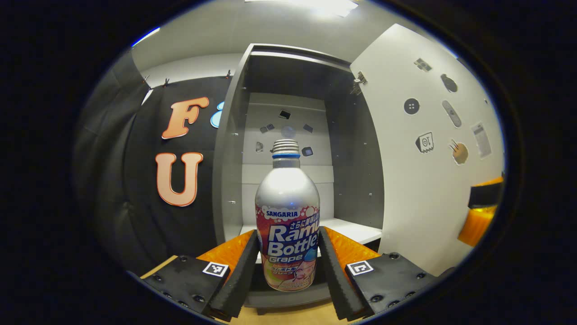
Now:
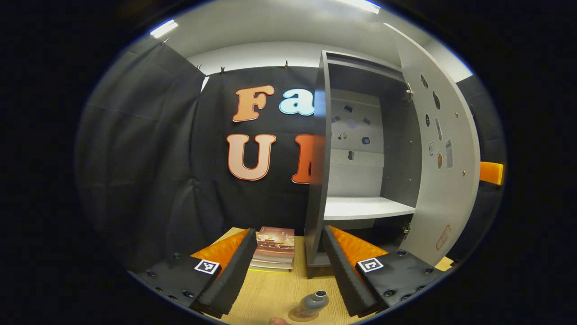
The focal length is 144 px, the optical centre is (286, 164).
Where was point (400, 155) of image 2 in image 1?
[354, 164]
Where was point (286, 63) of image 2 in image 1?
[228, 72]
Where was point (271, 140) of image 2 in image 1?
[198, 159]
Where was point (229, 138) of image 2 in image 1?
[157, 158]
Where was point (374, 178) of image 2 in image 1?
[324, 197]
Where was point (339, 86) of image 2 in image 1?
[272, 89]
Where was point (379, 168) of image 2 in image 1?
[328, 183]
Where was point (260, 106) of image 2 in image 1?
[191, 121]
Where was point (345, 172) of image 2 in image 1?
hidden
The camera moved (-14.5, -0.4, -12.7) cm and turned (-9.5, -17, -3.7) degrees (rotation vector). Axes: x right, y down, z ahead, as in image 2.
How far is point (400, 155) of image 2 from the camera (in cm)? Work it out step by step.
Match in image 1: (354, 164)
Lens distortion: too large to triangulate
Depth by eye ~ 46.7 cm
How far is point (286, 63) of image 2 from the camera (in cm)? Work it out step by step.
Match in image 1: (228, 72)
Lens distortion: too large to triangulate
Depth by eye ~ 85.8 cm
